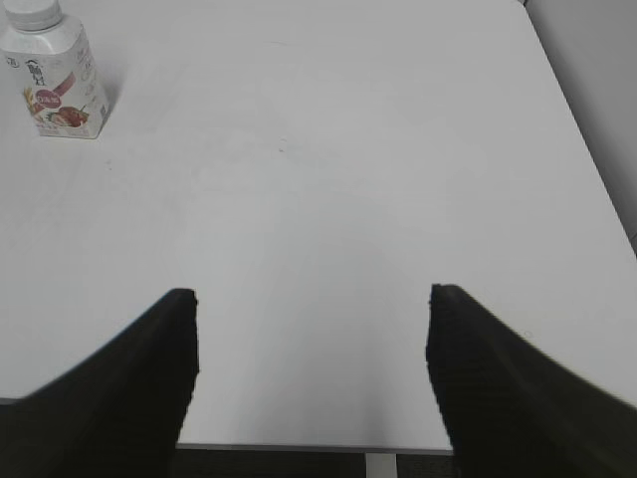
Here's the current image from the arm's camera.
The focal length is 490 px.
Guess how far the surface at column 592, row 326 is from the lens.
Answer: roughly 39.6 cm
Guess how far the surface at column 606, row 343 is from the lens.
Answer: roughly 38.7 cm
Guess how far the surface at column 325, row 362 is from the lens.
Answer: roughly 35.6 cm
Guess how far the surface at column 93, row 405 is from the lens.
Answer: roughly 7.2 cm
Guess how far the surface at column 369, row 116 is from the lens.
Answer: roughly 52.7 cm
